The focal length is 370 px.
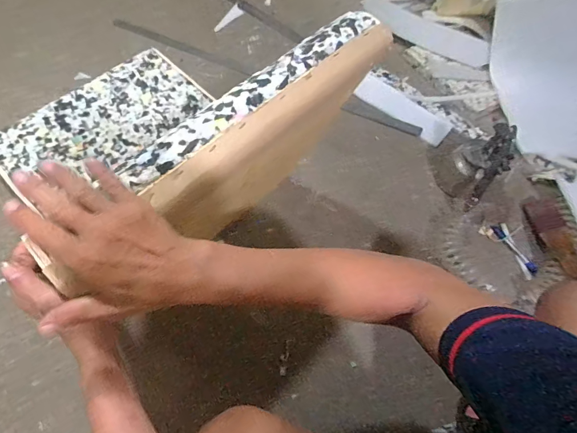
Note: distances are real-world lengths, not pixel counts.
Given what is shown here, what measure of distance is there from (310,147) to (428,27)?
652mm

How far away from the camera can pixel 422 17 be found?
125.3 centimetres

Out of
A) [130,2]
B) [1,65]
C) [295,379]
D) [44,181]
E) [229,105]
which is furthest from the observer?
[130,2]

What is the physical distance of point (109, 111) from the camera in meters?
0.854

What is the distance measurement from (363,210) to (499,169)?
0.301 metres

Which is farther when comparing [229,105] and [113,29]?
[113,29]

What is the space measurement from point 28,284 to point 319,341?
58.8 centimetres

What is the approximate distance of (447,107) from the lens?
3.663 ft

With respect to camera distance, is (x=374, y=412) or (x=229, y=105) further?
(x=374, y=412)

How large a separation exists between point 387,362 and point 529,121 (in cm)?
98.7

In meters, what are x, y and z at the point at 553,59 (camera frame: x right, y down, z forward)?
(0.719, -0.430, 1.084)

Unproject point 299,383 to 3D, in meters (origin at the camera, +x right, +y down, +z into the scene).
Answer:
(0.019, 0.332, 0.733)

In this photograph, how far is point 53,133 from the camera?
0.804 metres

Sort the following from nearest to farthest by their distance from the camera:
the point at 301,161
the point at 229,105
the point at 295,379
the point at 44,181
1. the point at 44,181
2. the point at 229,105
3. the point at 295,379
4. the point at 301,161

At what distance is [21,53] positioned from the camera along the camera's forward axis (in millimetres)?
1124

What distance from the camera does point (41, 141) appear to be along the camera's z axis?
2.583 feet

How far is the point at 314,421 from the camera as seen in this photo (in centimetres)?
71.7

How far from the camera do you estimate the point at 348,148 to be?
1031mm

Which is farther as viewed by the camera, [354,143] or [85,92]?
[354,143]

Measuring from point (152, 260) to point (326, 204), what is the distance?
661 millimetres

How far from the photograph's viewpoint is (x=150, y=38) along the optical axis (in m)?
1.169

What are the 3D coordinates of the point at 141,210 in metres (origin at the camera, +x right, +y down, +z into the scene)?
(-0.128, -0.005, 0.306)

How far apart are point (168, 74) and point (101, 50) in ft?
1.300
